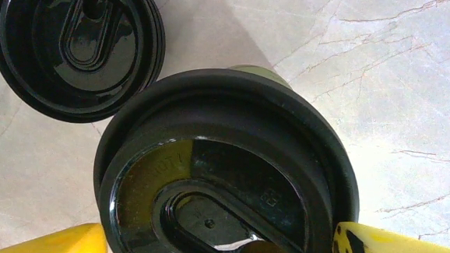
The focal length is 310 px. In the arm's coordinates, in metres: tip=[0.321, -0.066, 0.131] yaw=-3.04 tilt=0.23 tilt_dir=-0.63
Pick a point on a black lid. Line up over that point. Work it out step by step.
Black lid: pixel (226, 185)
Spot straight below the gripper: (221, 229)
Gap right in the picture ~ 0.002 m
Gap up in the picture ~ 0.018 m
Picture right, in the arm's axes = (cos(yaw), sin(yaw)) = (cos(-3.04), sin(-3.04)) = (-0.995, -0.101)
Picture up, in the arm's axes = (-sin(yaw), cos(yaw)) = (0.101, -0.995)
Move = gap right * picture right + gap up * picture up = 0.002 * (-0.995, -0.101) + 0.018 * (0.101, -0.995) = (0.000, -0.018) m
New position = tip + move = (0.321, -0.066) + (0.000, -0.018) = (0.321, -0.084) m
Length of the move = sqrt(0.000**2 + (-0.018)**2) = 0.018 m
Lined up already (within 0.02 m)? 0.018 < 0.02, so yes
